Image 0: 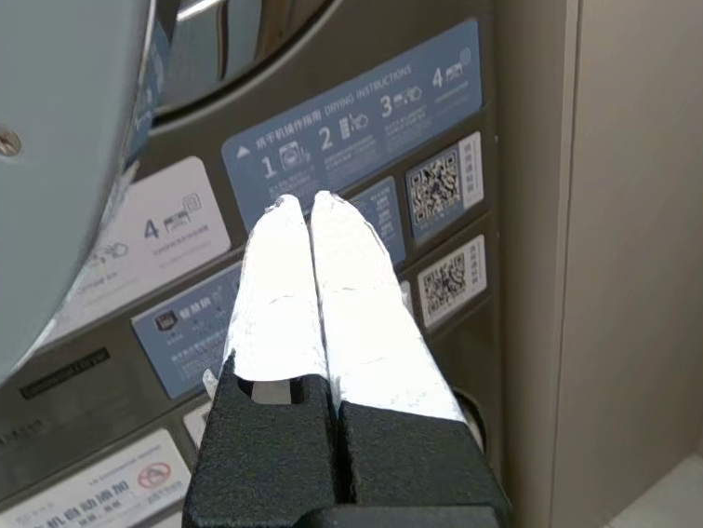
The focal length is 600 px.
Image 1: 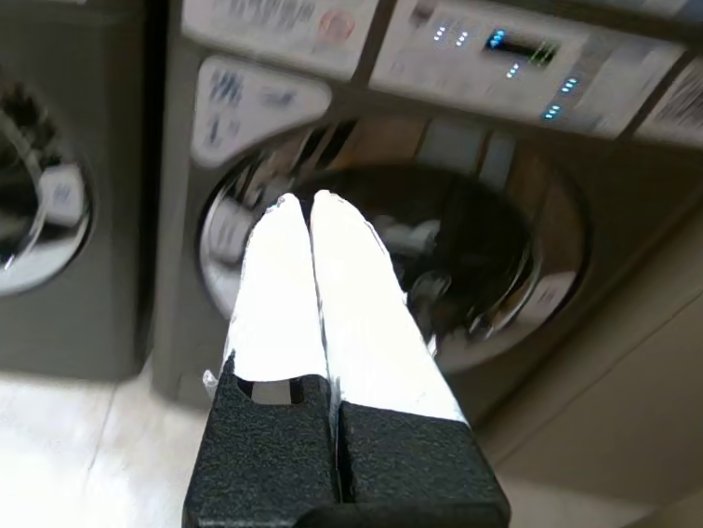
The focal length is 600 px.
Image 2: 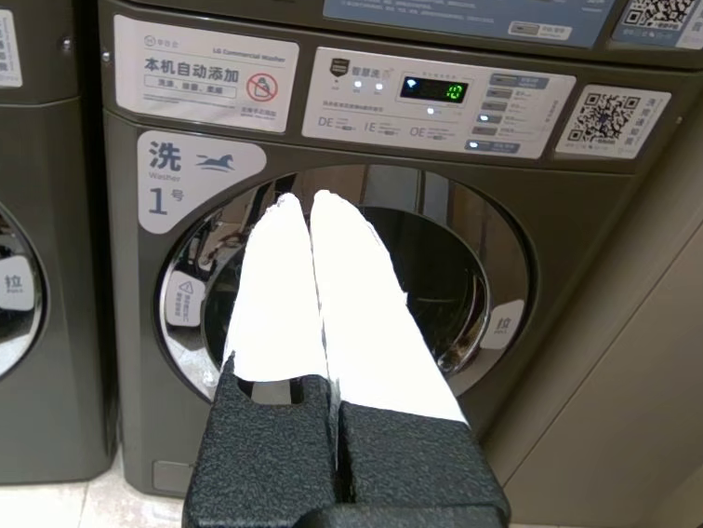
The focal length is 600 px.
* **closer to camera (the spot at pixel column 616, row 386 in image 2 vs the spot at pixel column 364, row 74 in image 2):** The spot at pixel column 364, row 74 in image 2
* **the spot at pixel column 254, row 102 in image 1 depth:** 26.5 inches
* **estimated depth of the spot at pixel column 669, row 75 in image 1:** 25.5 inches
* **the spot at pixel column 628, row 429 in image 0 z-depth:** 49.7 inches
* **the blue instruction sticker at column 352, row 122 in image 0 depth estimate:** 21.0 inches
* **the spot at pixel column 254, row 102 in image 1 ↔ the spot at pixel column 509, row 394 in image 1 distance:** 31.4 inches
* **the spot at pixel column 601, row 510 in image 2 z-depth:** 53.9 inches
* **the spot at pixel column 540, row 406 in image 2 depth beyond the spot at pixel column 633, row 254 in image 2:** 8.4 inches
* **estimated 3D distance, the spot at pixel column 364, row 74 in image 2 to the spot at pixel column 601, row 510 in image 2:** 44.8 inches
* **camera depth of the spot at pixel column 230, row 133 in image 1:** 27.8 inches
